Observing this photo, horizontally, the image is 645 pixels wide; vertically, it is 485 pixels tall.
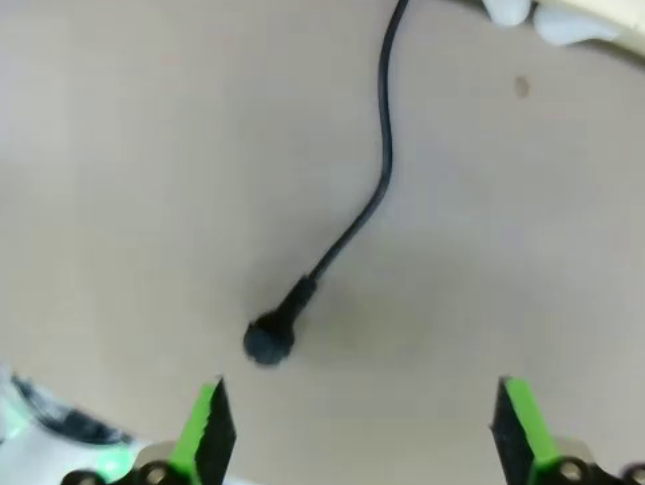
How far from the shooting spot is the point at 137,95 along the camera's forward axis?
1.183 ft

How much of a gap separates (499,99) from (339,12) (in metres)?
0.132

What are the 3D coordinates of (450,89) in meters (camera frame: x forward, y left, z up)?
(0.321, -0.088, 0.108)

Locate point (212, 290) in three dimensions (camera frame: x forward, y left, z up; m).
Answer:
(0.362, 0.084, -0.036)

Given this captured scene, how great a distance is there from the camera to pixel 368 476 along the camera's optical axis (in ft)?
1.163

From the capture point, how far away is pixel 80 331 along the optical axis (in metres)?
0.388

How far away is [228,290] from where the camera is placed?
1.181 feet

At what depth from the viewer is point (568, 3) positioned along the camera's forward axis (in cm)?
24.2

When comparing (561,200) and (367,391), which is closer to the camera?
(561,200)

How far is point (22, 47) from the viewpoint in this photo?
0.379 meters

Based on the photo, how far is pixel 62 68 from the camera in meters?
0.372

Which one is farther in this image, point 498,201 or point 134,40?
point 134,40

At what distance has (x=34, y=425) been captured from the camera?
21.14 inches

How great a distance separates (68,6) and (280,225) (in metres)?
0.289

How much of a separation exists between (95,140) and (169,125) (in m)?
0.072

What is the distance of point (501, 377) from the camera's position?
330 millimetres

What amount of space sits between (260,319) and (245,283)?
0.136ft

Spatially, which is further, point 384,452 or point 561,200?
point 384,452

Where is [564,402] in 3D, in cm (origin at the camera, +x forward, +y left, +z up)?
(32.3, -18.2, -12.1)

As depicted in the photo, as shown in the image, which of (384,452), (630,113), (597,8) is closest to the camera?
(597,8)

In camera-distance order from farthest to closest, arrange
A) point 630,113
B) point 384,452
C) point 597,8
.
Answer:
point 384,452 → point 630,113 → point 597,8

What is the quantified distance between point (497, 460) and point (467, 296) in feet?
0.444

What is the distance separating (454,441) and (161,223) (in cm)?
28.1
